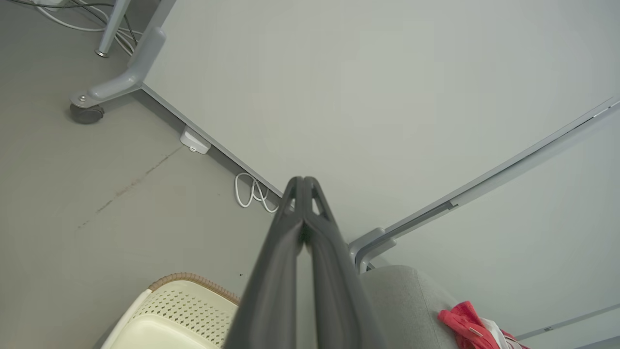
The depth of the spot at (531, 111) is 63.7 cm.
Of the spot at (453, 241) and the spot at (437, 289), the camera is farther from the spot at (453, 241).
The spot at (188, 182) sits 69.0 cm from the camera.
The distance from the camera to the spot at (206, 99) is 69.6 cm.
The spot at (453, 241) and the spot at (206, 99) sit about 103.2 cm from each other.
